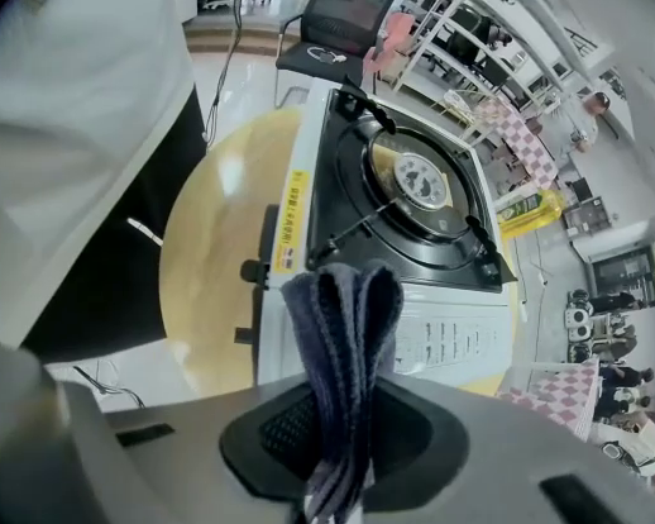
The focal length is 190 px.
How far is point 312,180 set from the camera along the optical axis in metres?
0.123

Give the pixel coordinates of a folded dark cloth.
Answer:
(343, 337)

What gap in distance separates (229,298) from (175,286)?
6.3cm

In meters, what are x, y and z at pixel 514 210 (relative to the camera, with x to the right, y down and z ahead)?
(0.330, -0.099, 0.246)

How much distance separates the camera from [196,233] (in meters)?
0.190

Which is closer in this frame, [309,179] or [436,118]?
[309,179]

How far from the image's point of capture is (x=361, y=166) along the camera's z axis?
0.432 ft

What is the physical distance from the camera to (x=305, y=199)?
0.394 ft

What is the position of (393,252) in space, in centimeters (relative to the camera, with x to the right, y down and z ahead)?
(4.4, -0.7, 12.2)

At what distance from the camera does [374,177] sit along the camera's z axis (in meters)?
0.129

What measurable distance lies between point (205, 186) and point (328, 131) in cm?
16.3

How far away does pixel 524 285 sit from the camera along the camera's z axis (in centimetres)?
145.7

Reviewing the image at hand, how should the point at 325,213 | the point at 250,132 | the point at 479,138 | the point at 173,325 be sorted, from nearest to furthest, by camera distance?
the point at 325,213 < the point at 173,325 < the point at 250,132 < the point at 479,138

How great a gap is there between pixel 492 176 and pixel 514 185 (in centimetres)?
29.1

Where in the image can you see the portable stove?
(415, 179)

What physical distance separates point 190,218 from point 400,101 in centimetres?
242.3

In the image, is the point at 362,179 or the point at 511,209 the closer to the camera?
the point at 362,179

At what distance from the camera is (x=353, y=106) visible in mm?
143

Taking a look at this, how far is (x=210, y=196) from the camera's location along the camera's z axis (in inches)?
8.02
